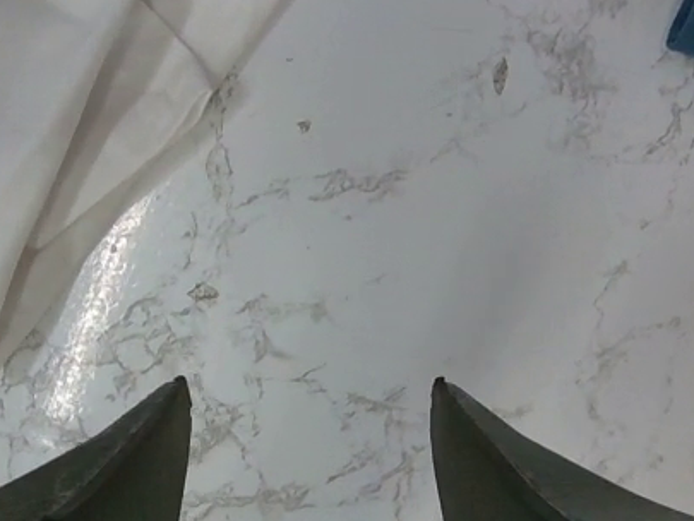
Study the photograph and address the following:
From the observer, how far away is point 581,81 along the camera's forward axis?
0.273 meters

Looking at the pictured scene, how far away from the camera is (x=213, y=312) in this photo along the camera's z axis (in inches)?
11.27

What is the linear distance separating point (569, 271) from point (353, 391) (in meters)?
0.102

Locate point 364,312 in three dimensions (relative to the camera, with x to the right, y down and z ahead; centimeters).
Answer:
(0.7, 2.2, 28.3)

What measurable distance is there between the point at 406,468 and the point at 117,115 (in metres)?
0.195

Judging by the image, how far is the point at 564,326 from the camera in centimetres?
27.8

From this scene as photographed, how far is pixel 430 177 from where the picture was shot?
0.913 feet

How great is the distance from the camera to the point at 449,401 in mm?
132

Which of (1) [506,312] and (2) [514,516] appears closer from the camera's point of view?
(2) [514,516]

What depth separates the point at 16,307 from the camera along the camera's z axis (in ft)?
0.956

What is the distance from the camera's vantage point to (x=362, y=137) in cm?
27.9

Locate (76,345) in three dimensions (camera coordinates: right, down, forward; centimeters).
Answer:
(-12.0, 3.8, 29.1)

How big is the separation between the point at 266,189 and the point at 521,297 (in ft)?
0.376

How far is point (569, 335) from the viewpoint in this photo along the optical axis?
0.278m

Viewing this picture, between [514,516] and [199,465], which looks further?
[199,465]

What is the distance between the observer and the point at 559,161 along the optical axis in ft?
0.902

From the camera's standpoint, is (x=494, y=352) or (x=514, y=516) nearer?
(x=514, y=516)

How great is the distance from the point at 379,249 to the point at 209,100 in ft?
0.308

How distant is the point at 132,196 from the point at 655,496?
0.836 ft

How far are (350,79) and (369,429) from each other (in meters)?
0.146

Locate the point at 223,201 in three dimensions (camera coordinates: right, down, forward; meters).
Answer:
(-0.052, -0.025, 0.284)
